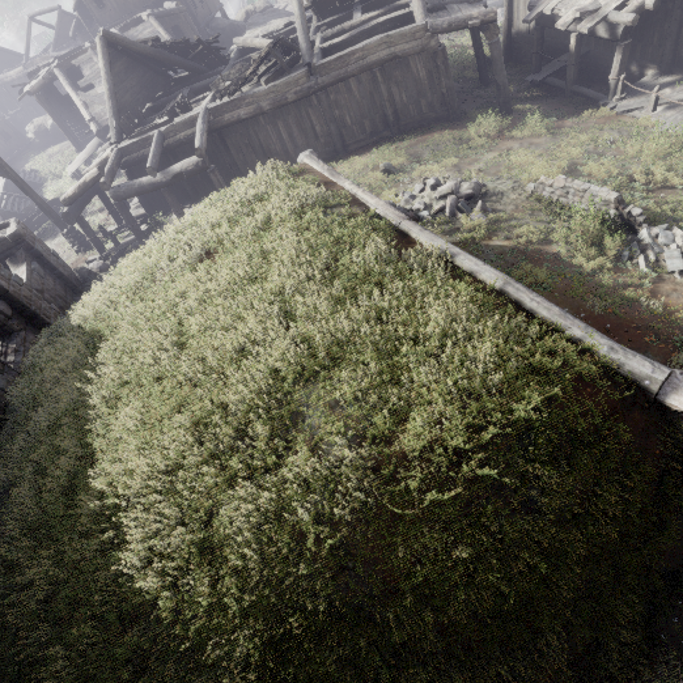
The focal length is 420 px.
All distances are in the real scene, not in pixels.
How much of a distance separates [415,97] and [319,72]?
385cm

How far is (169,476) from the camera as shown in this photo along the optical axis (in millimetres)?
4299

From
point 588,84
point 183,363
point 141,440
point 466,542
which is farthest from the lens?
point 588,84

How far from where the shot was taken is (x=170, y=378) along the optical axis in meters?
5.11

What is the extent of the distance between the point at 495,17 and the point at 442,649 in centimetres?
1897

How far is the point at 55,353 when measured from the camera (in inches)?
280

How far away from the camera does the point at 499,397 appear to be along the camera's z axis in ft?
11.7

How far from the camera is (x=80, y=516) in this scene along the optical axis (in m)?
4.36

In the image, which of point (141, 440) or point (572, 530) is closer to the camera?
point (572, 530)

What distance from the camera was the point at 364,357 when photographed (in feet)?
13.8

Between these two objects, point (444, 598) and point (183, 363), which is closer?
point (444, 598)

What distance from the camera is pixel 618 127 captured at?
1421 centimetres

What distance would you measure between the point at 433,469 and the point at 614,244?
332 inches

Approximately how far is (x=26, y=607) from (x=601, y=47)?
80.3 feet

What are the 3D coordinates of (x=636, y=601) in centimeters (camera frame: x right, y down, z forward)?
(279, 245, 366)

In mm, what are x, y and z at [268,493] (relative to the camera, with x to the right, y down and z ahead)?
(-629, 1349, 3677)

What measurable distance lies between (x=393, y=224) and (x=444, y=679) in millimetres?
5547

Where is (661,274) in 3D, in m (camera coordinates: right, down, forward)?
(6.83, -1.43, 8.56)

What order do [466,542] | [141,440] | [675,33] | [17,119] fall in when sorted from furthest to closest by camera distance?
[17,119] → [675,33] → [141,440] → [466,542]

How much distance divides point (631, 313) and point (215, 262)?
768cm

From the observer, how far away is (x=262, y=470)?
153 inches

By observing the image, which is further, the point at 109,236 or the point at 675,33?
the point at 109,236

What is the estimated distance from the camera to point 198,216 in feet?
26.3
